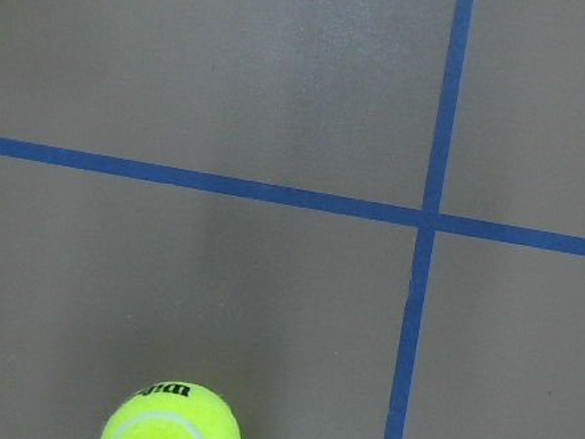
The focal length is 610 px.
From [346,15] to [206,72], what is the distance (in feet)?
0.29

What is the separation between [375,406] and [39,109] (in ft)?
0.85

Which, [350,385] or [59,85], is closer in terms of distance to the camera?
[350,385]

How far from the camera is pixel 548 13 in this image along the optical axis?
1.203 feet

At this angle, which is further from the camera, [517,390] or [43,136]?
[43,136]

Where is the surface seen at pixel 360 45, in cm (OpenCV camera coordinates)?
(4.0, -10.2, 36.6)

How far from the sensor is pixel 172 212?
355 mm

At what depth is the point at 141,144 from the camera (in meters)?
0.36

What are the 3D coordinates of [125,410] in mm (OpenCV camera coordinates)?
(-79, 91, 289)

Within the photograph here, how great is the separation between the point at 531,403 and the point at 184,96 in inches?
10.43

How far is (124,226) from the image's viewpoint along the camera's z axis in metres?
0.35

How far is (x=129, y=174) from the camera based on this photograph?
35.8 cm

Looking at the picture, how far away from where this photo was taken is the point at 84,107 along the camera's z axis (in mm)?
364

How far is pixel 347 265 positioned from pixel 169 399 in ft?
0.41

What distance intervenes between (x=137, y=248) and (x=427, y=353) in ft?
0.57

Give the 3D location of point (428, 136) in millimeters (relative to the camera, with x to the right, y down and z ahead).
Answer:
(79, -48, 358)

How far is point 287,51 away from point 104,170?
0.419 ft

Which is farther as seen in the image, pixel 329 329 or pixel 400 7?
pixel 400 7

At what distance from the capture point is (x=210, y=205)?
1.164 feet

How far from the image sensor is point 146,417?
28.0 centimetres

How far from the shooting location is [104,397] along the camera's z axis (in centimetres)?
34.2
